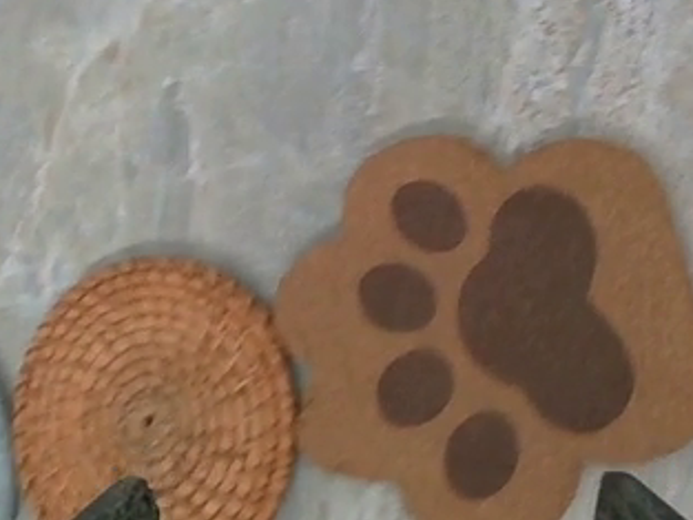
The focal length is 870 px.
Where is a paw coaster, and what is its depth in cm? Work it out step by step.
Pixel: (497, 333)
Edges: (308, 386), (686, 274)
Span in the image = √((686 − 308)² + (386 − 274)²) = 394 px
Actual span ≈ 11.2 cm
Distance from the camera = focal length × actual span / span in the image = 870 × 11.2 / 394 = 24.7 cm
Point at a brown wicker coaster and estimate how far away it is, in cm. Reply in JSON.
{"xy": [153, 377], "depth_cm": 28.2}
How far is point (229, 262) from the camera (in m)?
0.285
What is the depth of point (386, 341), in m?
0.254
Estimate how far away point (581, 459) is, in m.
0.230
